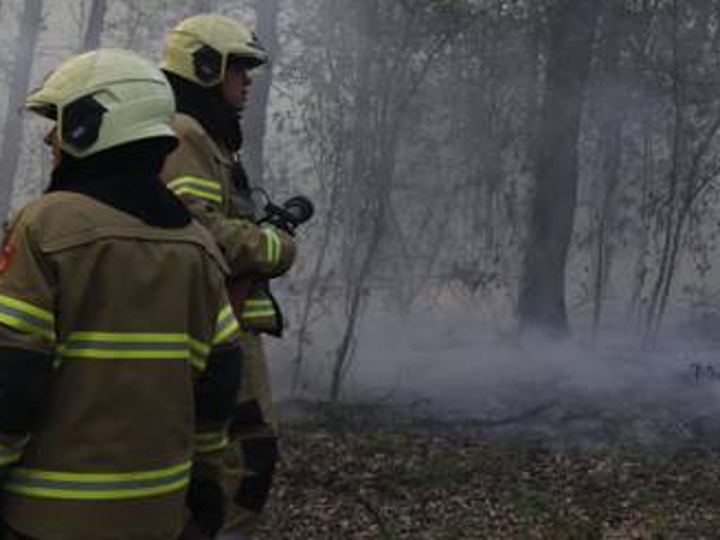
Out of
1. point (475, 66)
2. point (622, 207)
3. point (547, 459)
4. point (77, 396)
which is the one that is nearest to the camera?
point (77, 396)

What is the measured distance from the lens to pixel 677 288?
63.7ft

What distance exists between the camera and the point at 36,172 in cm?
1991

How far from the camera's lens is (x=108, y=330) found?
3074mm

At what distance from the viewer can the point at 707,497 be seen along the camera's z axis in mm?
7285

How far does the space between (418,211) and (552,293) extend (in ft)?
5.23

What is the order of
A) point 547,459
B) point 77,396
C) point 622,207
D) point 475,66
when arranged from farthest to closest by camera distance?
point 622,207, point 475,66, point 547,459, point 77,396

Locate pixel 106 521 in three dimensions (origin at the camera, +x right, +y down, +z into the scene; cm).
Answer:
(-58, 58, 313)

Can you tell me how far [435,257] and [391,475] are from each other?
5.97 m

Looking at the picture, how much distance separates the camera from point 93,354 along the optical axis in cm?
308

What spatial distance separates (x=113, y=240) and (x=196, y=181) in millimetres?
1182

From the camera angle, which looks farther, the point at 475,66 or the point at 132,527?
the point at 475,66

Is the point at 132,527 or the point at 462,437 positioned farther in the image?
the point at 462,437

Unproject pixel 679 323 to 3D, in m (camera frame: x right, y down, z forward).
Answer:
(3.66, 0.62, 14.69)

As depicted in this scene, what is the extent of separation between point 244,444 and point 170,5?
1380cm

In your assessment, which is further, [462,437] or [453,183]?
[453,183]

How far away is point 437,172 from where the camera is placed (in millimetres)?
12910

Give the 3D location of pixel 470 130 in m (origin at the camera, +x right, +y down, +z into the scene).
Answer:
(1.08, -1.36, 12.59)

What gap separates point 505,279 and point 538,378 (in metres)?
1.87

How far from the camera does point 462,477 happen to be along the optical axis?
7.57m

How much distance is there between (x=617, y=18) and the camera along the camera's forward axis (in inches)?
473

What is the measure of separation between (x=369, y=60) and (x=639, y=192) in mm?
5150

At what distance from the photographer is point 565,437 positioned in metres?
9.45
